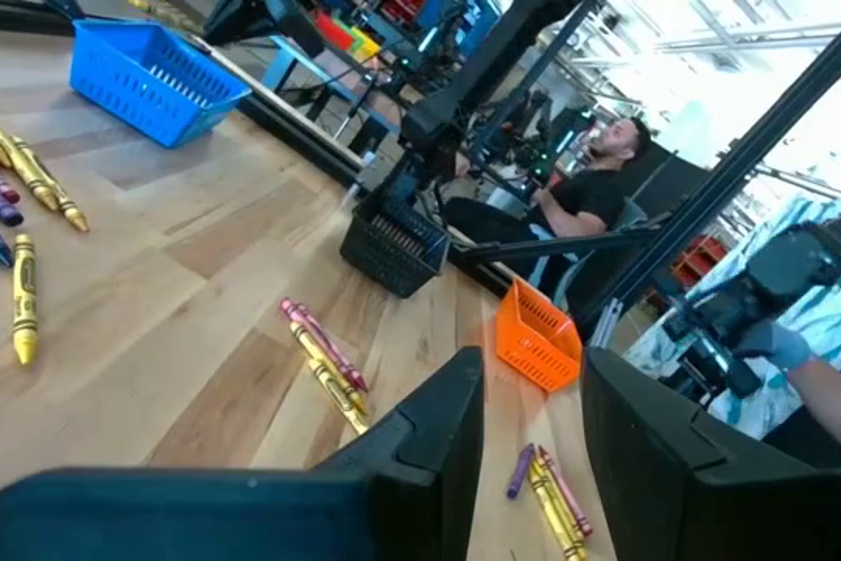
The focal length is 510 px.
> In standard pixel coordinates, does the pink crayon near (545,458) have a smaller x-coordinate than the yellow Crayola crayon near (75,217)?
no
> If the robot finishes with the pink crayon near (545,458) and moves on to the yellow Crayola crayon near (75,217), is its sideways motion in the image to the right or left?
left
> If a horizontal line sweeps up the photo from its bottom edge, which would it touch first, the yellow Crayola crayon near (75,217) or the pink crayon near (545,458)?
the pink crayon
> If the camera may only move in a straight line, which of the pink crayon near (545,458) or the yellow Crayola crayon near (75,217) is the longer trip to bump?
the pink crayon
